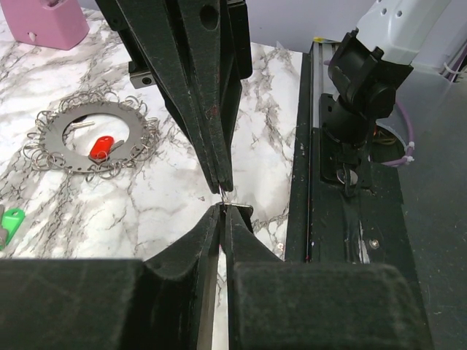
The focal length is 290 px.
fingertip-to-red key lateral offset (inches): left by 6.7
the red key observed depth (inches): 14.6
